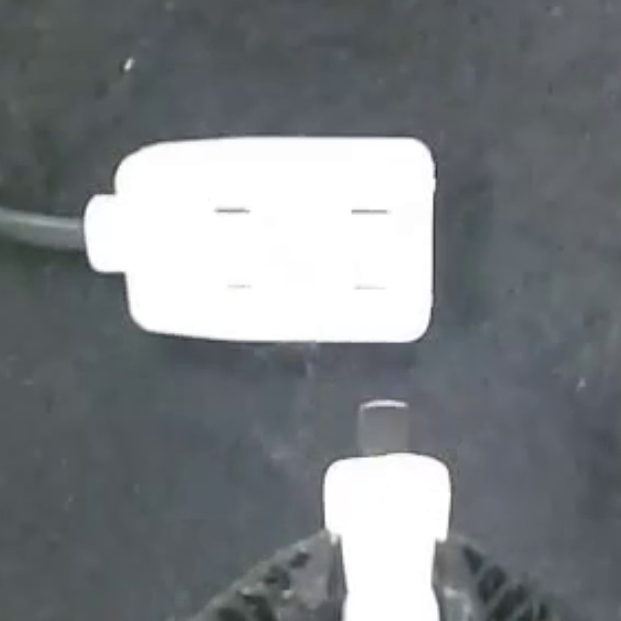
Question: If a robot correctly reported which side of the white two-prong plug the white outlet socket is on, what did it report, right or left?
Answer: Left.

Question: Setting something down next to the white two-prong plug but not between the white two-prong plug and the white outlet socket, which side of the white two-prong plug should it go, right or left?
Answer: Right.

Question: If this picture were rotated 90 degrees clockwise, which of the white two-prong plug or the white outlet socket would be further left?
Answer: The white two-prong plug.

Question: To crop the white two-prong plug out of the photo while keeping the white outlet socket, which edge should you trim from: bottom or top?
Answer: Bottom.

